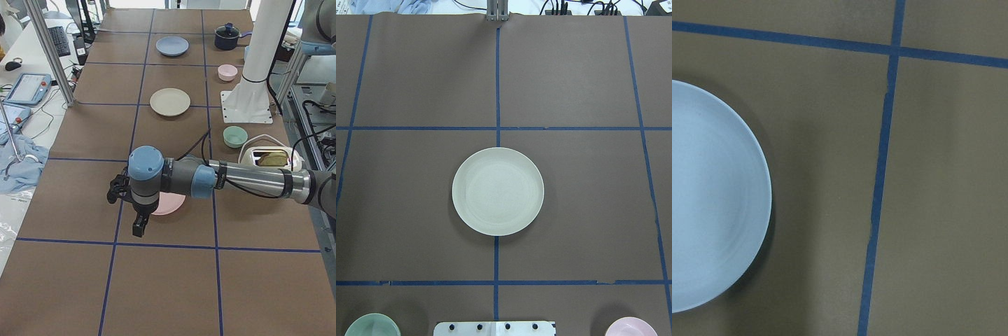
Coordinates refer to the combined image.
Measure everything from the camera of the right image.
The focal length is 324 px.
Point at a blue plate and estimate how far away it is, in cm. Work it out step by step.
Pixel: (685, 196)
Edges: (700, 88), (700, 304)
Size in the image = 304 - 88 = 216 px
True size: about 21.3 cm
Distance from the camera = focal length * true size / size in the image = 324 * 21.3 / 216 = 31.9 cm
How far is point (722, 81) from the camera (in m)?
0.337
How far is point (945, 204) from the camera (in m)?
0.342
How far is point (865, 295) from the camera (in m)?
0.342
